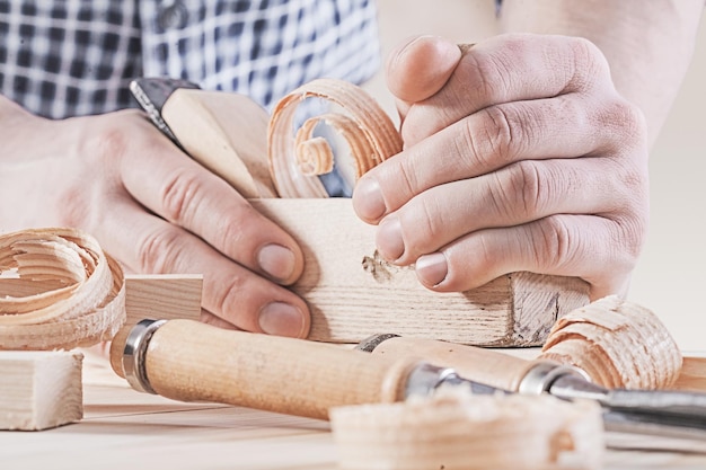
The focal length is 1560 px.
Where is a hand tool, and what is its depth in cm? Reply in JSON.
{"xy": [266, 367], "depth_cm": 58.3}
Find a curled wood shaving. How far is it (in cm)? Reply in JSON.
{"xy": [616, 345], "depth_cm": 64.2}
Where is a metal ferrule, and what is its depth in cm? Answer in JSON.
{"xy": [547, 377], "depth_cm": 56.4}
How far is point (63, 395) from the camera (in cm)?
60.7
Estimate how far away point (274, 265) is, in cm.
81.9
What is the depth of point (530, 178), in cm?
74.5
